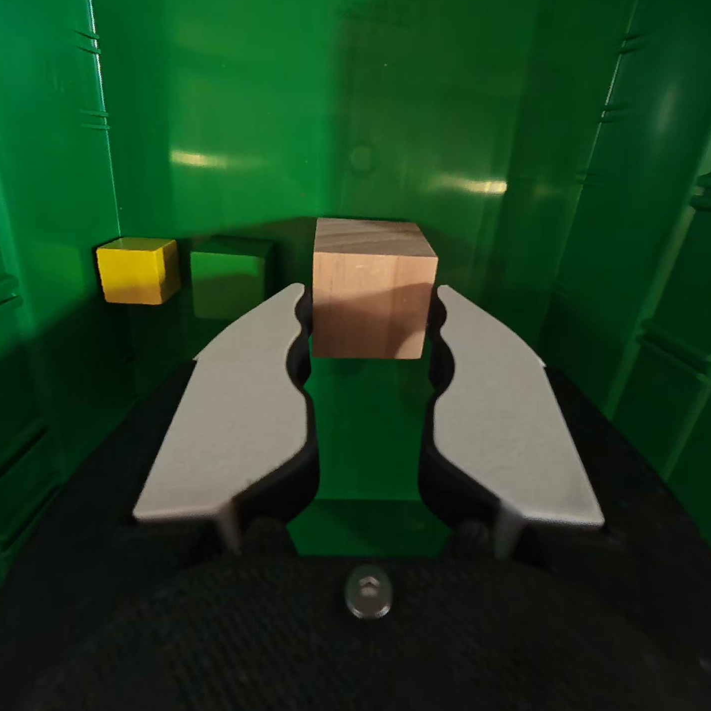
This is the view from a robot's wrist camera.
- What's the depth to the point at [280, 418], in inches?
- Around 3.2 inches
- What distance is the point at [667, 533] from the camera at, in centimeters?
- Around 6.3 centimeters
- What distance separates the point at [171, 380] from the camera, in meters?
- Around 0.091 meters
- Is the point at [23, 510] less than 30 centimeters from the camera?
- Yes
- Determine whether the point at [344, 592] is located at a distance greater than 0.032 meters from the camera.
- Yes
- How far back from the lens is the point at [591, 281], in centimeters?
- Around 15.4 centimeters
